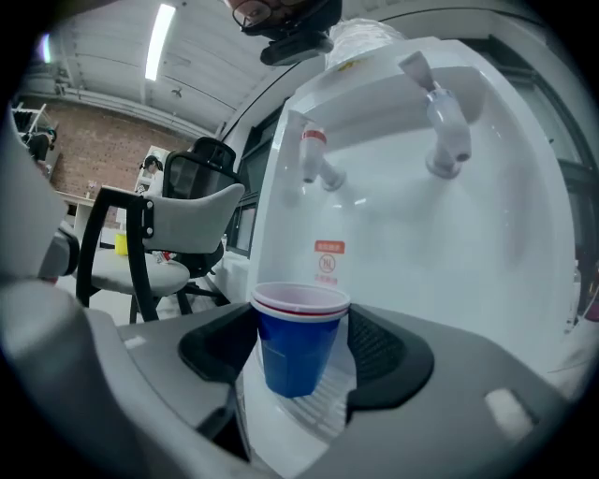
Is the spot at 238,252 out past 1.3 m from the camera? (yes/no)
yes

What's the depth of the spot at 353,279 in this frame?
0.116 m

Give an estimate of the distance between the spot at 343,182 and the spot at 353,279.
0.103 m

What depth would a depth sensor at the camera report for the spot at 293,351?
0.071 m

